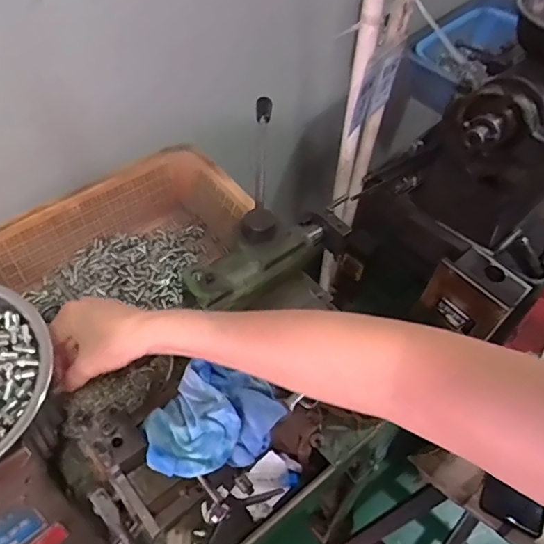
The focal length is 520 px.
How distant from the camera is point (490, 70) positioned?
1.073 metres

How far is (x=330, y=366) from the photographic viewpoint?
0.370 meters

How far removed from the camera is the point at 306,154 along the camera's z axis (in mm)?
1281

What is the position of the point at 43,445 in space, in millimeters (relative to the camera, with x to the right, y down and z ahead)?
(-192, 145, 430)

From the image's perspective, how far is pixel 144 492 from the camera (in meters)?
0.435

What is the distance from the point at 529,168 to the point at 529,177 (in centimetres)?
3.7

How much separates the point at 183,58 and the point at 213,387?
614 millimetres

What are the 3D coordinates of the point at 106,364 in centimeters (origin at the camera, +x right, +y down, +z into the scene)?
(-13.9, 7.8, 43.4)

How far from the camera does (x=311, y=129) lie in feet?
4.098

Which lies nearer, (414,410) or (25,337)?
(414,410)

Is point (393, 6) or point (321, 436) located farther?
point (393, 6)

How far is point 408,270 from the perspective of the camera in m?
1.074

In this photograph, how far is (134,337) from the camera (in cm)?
42.3

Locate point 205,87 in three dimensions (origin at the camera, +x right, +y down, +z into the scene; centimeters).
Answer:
(-11.2, -31.1, 89.0)

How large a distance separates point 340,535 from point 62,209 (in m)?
0.959

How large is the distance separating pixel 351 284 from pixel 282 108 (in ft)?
1.370

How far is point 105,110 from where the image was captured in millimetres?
952

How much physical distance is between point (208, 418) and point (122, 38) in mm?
701

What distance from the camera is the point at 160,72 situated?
2.954 ft

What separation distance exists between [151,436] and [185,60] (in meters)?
0.659

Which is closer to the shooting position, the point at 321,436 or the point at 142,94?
the point at 321,436

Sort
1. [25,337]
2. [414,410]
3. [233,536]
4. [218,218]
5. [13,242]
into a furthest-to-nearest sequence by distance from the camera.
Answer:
[218,218], [13,242], [233,536], [25,337], [414,410]

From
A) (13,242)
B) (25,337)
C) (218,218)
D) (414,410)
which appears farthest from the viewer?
(218,218)
